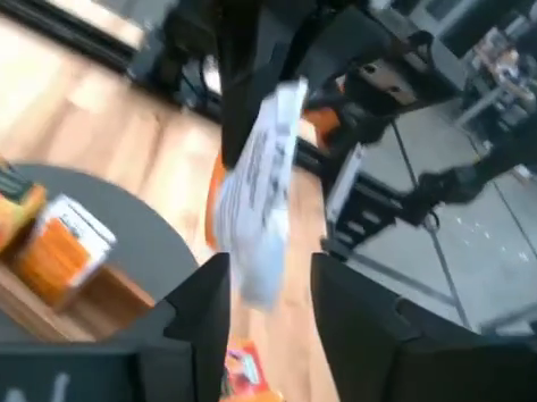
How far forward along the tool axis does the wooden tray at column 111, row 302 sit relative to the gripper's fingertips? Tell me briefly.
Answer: 22.4 cm forward.
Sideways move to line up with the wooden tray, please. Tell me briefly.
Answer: Looks like 14.2 cm to the left.
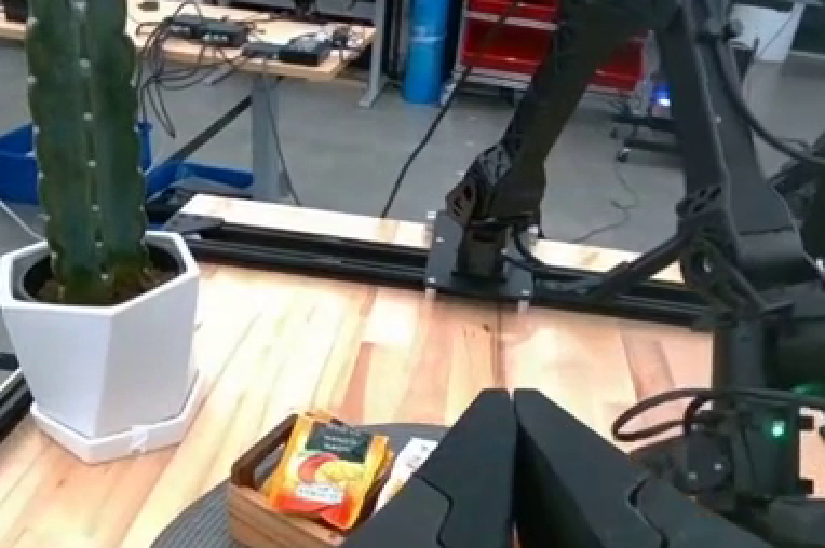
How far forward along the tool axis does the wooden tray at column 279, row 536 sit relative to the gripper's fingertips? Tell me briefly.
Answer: 28.0 cm forward.
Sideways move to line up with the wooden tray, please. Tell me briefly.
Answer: Looks like 12.3 cm to the left.
